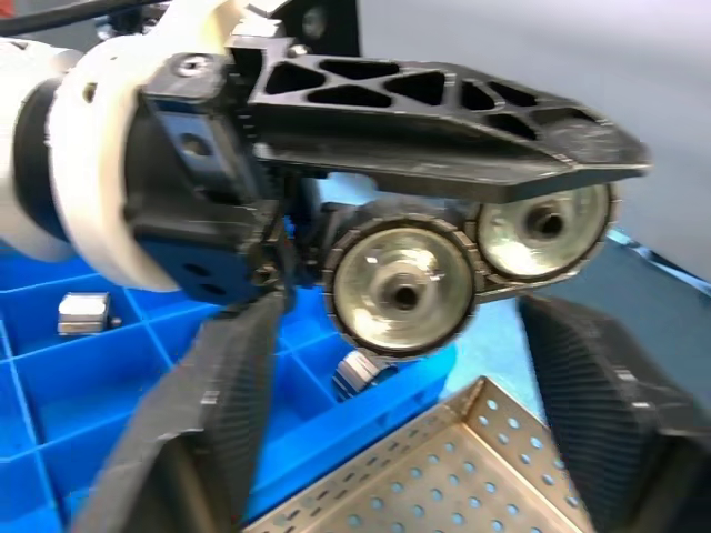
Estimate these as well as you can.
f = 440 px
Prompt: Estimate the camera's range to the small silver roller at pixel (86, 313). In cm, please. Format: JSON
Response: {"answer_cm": 22.7}

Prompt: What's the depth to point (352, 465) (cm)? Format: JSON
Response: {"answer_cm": 19.3}

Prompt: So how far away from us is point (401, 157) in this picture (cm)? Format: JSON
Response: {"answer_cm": 7.5}

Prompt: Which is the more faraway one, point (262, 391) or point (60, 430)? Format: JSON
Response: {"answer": "point (60, 430)"}

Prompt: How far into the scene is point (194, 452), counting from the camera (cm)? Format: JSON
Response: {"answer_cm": 5.9}

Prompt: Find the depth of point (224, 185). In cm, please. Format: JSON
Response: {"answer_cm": 8.4}

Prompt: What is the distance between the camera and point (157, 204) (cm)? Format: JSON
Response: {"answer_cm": 8.8}

